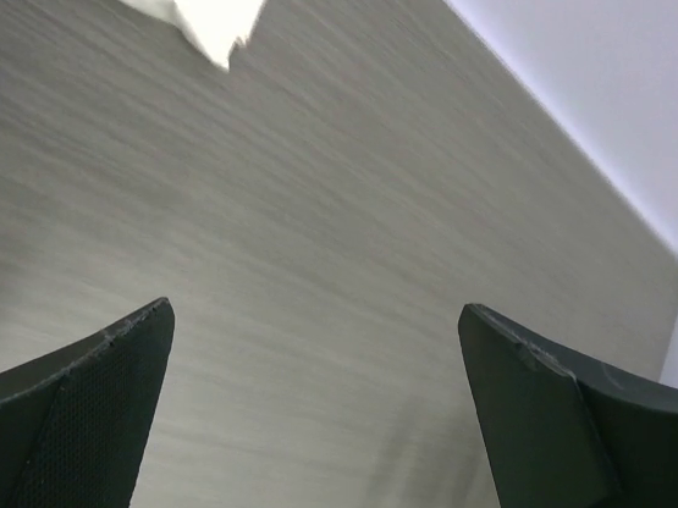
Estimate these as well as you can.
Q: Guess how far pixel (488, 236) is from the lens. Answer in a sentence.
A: The distance between the lens and pixel (488, 236) is 546mm.
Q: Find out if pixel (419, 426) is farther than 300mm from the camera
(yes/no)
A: Yes.
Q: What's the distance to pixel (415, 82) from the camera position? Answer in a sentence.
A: The camera's distance to pixel (415, 82) comes out to 474mm.
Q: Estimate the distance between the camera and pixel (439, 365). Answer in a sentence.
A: The photo places pixel (439, 365) at a depth of 516mm.
